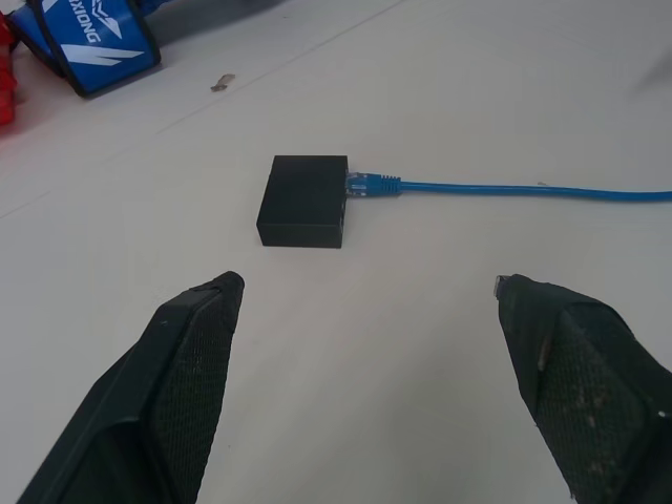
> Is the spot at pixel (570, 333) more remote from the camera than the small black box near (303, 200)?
no
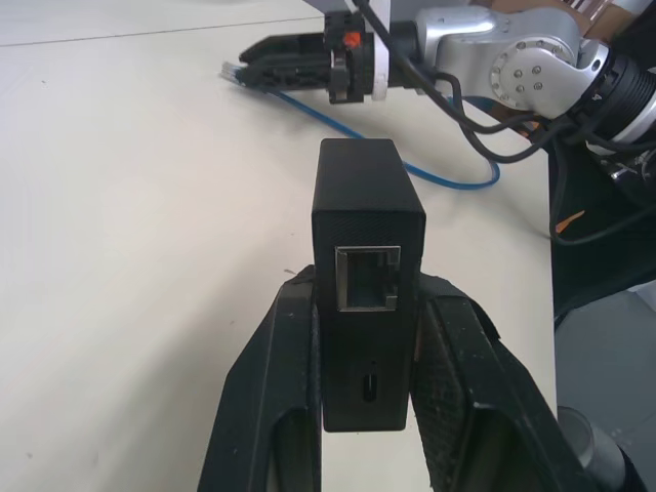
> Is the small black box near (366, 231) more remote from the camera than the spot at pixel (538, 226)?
no
